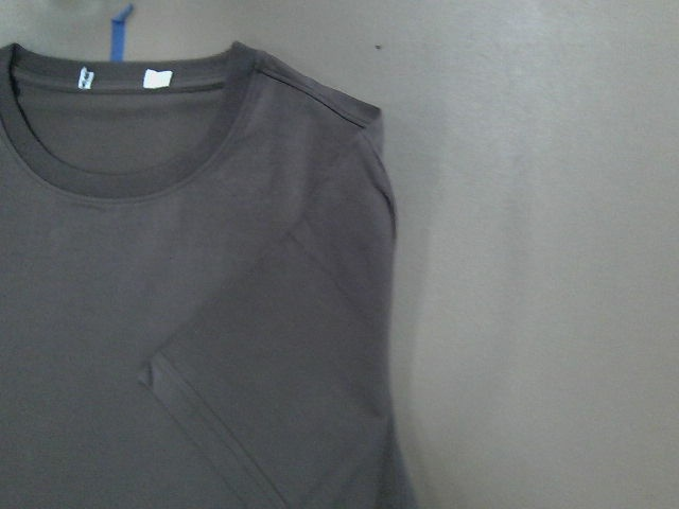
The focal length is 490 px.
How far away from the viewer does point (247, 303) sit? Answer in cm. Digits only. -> 31.9
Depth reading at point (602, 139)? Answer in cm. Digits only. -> 30.3
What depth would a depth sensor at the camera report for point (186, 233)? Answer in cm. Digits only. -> 32.9
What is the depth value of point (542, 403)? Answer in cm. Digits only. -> 29.4
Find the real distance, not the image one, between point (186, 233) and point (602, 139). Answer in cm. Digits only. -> 27.3
